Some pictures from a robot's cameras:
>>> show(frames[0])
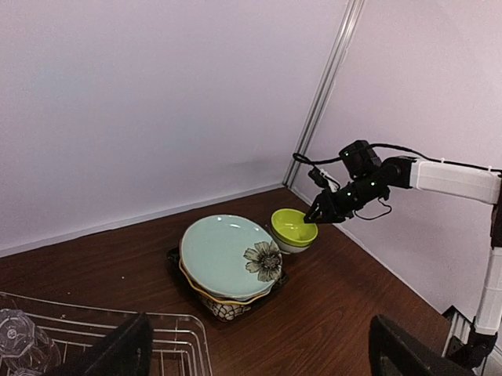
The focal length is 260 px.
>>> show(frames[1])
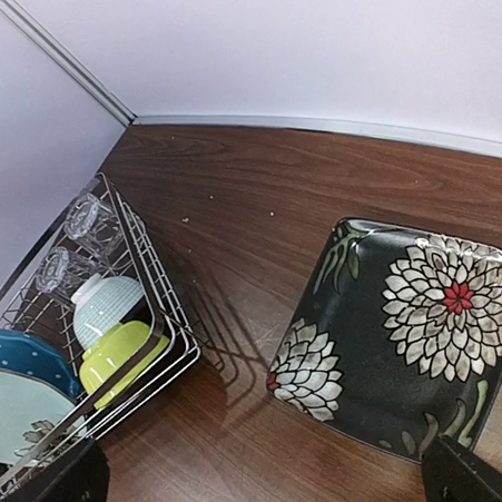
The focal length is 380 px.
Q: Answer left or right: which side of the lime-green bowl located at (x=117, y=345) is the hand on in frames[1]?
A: Right.
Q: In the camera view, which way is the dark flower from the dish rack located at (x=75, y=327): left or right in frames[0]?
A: Right.
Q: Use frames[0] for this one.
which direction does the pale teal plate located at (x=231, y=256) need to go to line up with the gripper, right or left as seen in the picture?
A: Right.
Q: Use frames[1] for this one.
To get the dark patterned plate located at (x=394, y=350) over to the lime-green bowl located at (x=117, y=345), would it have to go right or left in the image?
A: Left.
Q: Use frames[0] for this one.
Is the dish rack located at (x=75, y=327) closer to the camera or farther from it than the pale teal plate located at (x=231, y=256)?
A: Closer.
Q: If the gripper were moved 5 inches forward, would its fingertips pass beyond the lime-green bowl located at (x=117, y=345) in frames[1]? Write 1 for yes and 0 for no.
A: 0
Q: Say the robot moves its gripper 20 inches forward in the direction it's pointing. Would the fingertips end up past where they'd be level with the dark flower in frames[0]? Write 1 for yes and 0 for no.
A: 1
